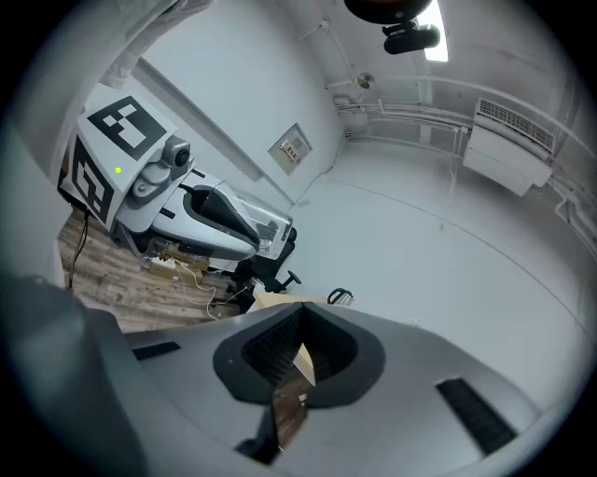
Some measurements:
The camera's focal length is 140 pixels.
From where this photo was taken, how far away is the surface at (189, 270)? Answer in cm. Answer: 119.5 centimetres
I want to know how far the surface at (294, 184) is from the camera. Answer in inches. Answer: 72.8 inches
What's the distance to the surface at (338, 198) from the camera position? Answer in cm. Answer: 178.5 centimetres
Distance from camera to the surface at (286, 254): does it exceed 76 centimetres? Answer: Yes
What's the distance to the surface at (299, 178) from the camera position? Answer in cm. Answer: 185.2 centimetres
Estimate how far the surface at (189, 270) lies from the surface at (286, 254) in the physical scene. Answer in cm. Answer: 108.1 centimetres
